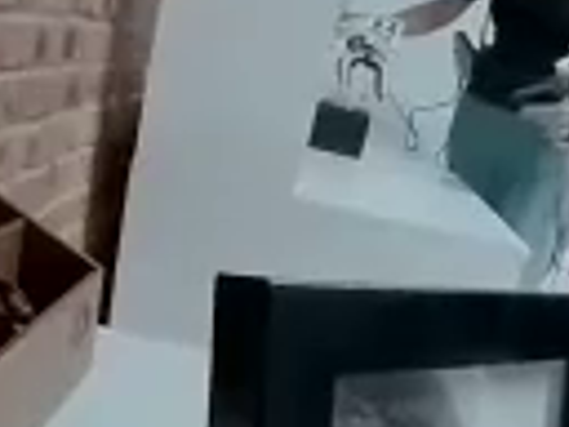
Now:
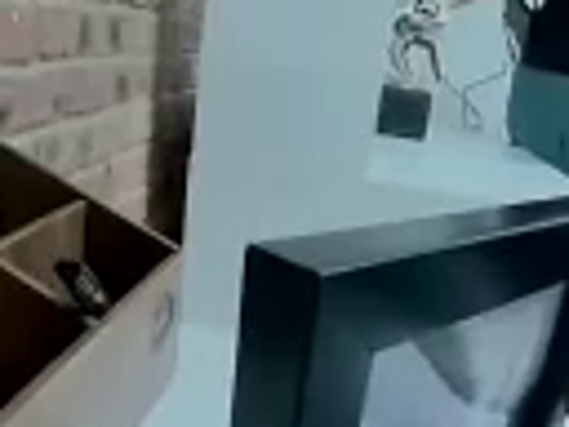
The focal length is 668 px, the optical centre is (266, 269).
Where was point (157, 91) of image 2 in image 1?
[106, 96]
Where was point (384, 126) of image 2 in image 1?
[317, 140]
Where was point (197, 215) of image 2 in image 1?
[134, 216]
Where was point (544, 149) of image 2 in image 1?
[476, 177]
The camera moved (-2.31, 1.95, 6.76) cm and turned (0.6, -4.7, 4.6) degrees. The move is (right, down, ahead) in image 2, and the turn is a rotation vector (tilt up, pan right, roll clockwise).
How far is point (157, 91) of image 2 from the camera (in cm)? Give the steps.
In image 1: (106, 96)
Lens distortion: small
Without the rotation = (106, 96) rotated by (-0.6, 4.7, -4.6) degrees = (150, 117)
Disparity in y = 117 − 91 = 26 px
Pixels from centre = 117 − 269 = -152 px
Depth = (focal length × move down − pixels from centre × move ahead) ÷ disparity = (668 × 1.95 − (-152) × 6.76) ÷ 26 = (1302.6 − (-1027.52)) ÷ 26 = 2330.12 ÷ 26 = 89.6 cm
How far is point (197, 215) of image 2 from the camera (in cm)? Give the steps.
In image 1: (134, 216)
Lens distortion: small
Without the rotation = (134, 216) rotated by (-0.6, 4.7, -4.6) degrees = (187, 232)
Disparity in y = 232 − 215 = 17 px
Pixels from centre = 232 − 269 = -37 px
Depth = (focal length × move down − pixels from centre × move ahead) ÷ disparity = (668 × 1.95 − (-37) × 6.76) ÷ 17 = (1302.6 − (-250.12)) ÷ 17 = 1552.72 ÷ 17 = 91.3 cm
